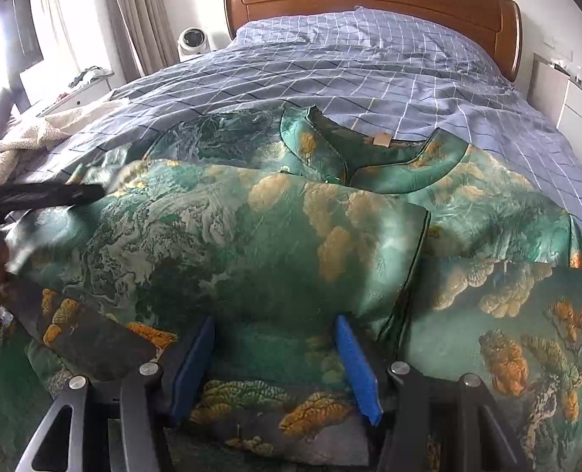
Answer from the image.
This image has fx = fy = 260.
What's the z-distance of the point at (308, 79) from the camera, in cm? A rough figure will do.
Approx. 41 centimeters
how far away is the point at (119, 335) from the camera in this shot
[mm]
Approx. 96 millimeters
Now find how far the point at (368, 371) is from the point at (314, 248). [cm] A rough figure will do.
Approx. 6 centimeters
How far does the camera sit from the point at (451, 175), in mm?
Approx. 153 millimeters
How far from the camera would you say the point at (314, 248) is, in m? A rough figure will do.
Approx. 0.11 meters
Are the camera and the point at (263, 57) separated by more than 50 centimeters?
Yes
